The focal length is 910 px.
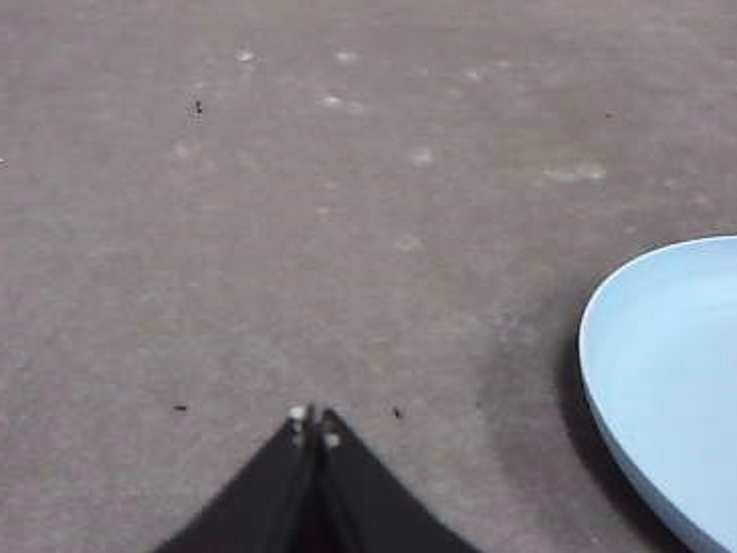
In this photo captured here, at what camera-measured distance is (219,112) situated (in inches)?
19.64

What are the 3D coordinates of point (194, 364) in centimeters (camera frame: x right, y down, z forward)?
(-6.1, 3.1, 32.0)

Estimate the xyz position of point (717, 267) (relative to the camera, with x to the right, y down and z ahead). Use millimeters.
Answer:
(136, -4, 369)

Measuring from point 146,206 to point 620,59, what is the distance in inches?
14.10

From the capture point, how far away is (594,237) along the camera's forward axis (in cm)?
42.1

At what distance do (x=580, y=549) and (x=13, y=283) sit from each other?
8.93 inches

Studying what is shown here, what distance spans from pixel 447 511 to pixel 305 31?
1.381 ft

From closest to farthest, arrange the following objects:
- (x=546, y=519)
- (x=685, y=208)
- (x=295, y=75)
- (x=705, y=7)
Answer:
(x=546, y=519), (x=685, y=208), (x=295, y=75), (x=705, y=7)

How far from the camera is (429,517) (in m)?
0.098

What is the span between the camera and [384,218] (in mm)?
417

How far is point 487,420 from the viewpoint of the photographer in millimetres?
310

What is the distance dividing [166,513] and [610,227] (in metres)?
0.254

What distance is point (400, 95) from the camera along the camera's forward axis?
539 mm

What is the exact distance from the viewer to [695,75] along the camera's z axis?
601 millimetres

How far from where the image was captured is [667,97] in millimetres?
568

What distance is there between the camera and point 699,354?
34.4cm

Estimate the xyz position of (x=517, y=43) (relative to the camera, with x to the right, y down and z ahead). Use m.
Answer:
(0.101, -0.159, 0.629)

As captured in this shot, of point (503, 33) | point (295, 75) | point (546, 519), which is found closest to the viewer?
point (546, 519)

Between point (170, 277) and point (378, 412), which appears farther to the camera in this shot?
point (170, 277)

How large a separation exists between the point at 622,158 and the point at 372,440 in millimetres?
262

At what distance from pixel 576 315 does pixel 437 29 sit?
0.335 m

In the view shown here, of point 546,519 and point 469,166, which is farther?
point 469,166

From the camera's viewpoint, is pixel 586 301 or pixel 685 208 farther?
pixel 685 208
